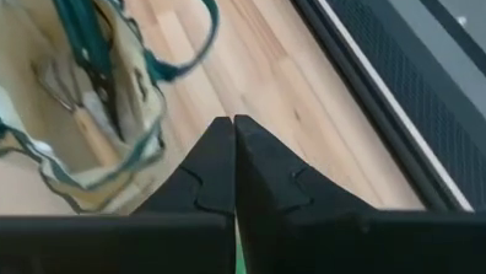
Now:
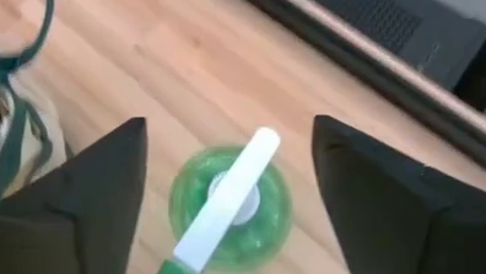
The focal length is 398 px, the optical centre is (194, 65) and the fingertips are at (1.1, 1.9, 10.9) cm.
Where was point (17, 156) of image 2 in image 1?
[142, 149]
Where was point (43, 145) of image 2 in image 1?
[159, 150]
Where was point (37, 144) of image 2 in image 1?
[156, 147]
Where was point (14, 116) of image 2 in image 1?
[156, 117]
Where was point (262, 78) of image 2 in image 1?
[343, 173]
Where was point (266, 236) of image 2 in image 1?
out of view
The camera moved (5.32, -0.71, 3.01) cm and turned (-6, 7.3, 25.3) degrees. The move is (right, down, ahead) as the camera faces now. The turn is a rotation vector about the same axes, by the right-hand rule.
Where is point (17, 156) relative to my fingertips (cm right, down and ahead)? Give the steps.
Same point in image 1: (142, 149)
Lens distortion: small
Corrected for the turn = (142, 149) rotated by (6, -7.3, -25.3) degrees = (125, 134)
Shift in x = 125 - 17 = 108 px
Pixels from centre = 125 - 194 = -69 px
Depth = (focal length * move right - pixels from centre * move ahead) / shift = (398 * 5.32 - (-69) * 3.01) / 108 = (2117.36 - (-207.69)) / 108 = 2325.05 / 108 = 21.5 cm
Right of the camera = (x - centre x) * depth / focal length = (17 - 194) * 21.5 / 398 = -9.6 cm
Down from the camera = (y - centre y) * depth / focal length = (156 - 65) * 21.5 / 398 = 4.9 cm
From the fingertips = (right, down, depth) - fingertips = (-9.6, 4.9, 21.5) - (1.1, 1.9, 10.9) = (-10.7, 3.0, 10.6) cm
Between the fingers? no
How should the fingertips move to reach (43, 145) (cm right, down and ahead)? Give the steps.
Same point in image 1: (159, 150)
Lens distortion: small
Corrected for the turn = (159, 150) rotated by (6, -7.3, -25.3) degrees = (141, 127)
Shift in x = 141 - 43 = 98 px
Pixels from centre = 141 - 194 = -53 px
Depth = (focal length * move right - pixels from centre * move ahead) / shift = (398 * 5.32 - (-53) * 3.01) / 98 = (2117.36 - (-159.53)) / 98 = 2276.89 / 98 = 23.2 cm
Right of the camera = (x - centre x) * depth / focal length = (43 - 194) * 23.2 / 398 = -8.8 cm
Down from the camera = (y - centre y) * depth / focal length = (145 - 65) * 23.2 / 398 = 4.7 cm
From the fingertips = (right, down, depth) - fingertips = (-8.8, 4.7, 23.2) - (1.1, 1.9, 10.9) = (-9.9, 2.8, 12.3) cm
Between the fingers? no
